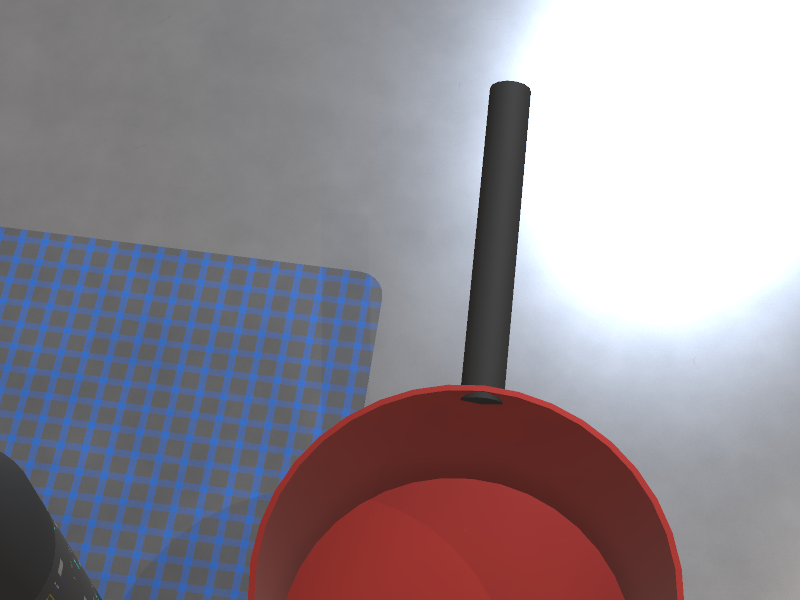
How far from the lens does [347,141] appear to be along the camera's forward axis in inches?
36.15

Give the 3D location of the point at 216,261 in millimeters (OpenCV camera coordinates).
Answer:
(-111, -23, 875)

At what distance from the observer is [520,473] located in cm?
78.2

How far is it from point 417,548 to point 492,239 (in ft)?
0.584

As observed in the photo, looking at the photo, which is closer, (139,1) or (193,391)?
(193,391)

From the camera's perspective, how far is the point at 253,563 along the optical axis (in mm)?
667

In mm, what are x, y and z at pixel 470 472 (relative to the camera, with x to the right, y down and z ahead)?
(39, 95, 798)

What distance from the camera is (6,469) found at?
0.599 metres

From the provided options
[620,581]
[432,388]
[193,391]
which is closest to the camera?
[432,388]

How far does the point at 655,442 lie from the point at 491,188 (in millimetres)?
187

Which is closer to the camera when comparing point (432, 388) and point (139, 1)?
point (432, 388)

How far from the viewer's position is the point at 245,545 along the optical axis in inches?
31.14

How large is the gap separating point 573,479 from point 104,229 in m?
0.333

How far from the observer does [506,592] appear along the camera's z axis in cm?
77.5

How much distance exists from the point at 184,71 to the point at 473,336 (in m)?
0.330

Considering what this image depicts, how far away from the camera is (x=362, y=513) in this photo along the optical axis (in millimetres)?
796

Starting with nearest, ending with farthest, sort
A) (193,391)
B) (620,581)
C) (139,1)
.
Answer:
1. (620,581)
2. (193,391)
3. (139,1)

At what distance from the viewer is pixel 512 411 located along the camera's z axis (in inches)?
28.44

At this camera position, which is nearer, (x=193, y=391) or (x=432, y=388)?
(x=432, y=388)

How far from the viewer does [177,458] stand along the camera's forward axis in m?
0.815

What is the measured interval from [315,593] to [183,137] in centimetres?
31.2

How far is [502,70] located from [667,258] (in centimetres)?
17.1

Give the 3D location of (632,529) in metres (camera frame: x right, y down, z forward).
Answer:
(0.116, 0.115, 0.723)
